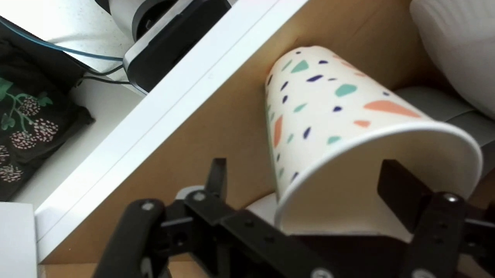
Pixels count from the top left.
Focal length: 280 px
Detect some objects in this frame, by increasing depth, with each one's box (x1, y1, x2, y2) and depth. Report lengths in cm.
1. white ribbed bowl: [410, 0, 495, 119]; 19.4 cm
2. gray plastic container: [395, 86, 495, 178]; 26.8 cm
3. black and white device: [95, 0, 233, 94]; 35.9 cm
4. black floral fabric bag: [0, 41, 94, 201]; 84.3 cm

